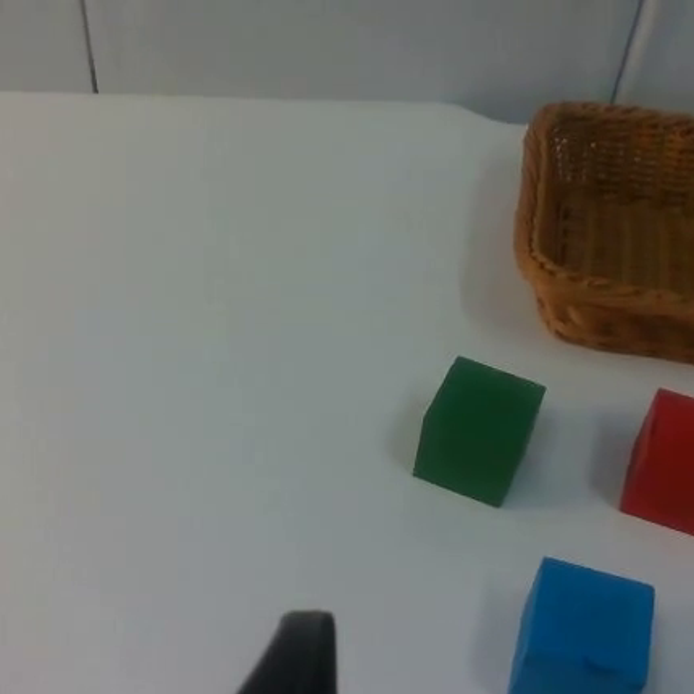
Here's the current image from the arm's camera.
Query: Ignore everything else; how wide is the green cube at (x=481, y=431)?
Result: In reality, the green cube at (x=481, y=431) is 5.1 centimeters wide.
